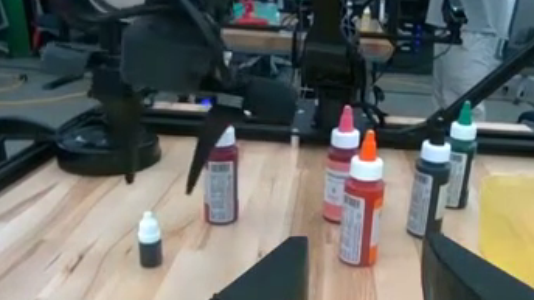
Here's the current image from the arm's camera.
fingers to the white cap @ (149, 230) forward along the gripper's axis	11.0 inches
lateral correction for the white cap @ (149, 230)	left
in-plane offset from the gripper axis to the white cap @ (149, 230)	6.2 inches left and 5.3 inches down
